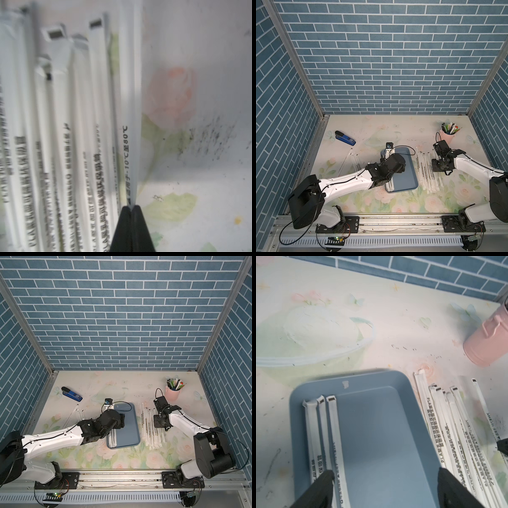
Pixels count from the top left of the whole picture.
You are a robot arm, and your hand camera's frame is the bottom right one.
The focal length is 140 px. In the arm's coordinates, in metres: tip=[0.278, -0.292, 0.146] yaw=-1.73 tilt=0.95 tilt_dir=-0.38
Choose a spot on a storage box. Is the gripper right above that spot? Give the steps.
Storage box: pixel (353, 378)
Going straight down, the gripper lands at: (358, 467)
Offset right in the image ≈ -0.021 m
Offset up in the image ≈ 0.120 m
Image right, in the arm's axes = (cos(yaw), sin(yaw)) = (cos(-1.73), sin(-1.73)) = (-0.159, -0.987)
Image up, in the arm's axes = (-sin(yaw), cos(yaw)) = (0.987, -0.159)
Move = offset right × image right + offset up × image up = -0.021 × (-0.159, -0.987) + 0.120 × (0.987, -0.159) = (0.122, 0.002) m
New position = tip + move = (0.278, -0.292) + (0.122, 0.002) = (0.400, -0.290) m
Distance to move = √(0.122² + 0.002²) = 0.122 m
Lined up (within 0.02 m)? 0.122 ≥ 0.02, so no
